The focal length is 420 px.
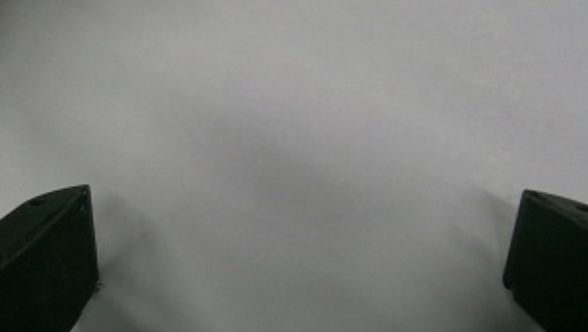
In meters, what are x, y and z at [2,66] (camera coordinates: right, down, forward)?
(-0.089, -0.030, 0.121)

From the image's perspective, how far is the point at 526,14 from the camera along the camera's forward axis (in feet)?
0.468

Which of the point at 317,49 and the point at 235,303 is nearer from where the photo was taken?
the point at 235,303

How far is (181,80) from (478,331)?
100 millimetres

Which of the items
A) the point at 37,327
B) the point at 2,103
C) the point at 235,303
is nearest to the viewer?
the point at 37,327

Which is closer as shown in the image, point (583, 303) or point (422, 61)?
point (583, 303)

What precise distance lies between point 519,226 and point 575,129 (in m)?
0.057

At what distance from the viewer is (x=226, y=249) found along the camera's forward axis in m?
0.101

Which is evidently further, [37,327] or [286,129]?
[286,129]

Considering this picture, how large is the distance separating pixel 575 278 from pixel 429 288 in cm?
3.3

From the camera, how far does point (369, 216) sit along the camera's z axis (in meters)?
0.107

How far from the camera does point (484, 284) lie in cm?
10.2

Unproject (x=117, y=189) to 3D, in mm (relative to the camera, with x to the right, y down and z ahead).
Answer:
(-46, 6, 106)

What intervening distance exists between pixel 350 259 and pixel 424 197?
1.02 inches

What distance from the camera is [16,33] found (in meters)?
0.127

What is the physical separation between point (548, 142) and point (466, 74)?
29mm

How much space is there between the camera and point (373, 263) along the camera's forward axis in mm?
102

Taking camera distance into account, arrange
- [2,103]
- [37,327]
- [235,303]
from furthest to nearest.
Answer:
1. [2,103]
2. [235,303]
3. [37,327]

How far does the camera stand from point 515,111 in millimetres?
125

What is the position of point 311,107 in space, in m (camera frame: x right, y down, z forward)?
(0.005, -0.017, 0.121)

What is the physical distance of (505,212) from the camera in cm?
11.1

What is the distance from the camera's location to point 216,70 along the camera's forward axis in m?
0.125
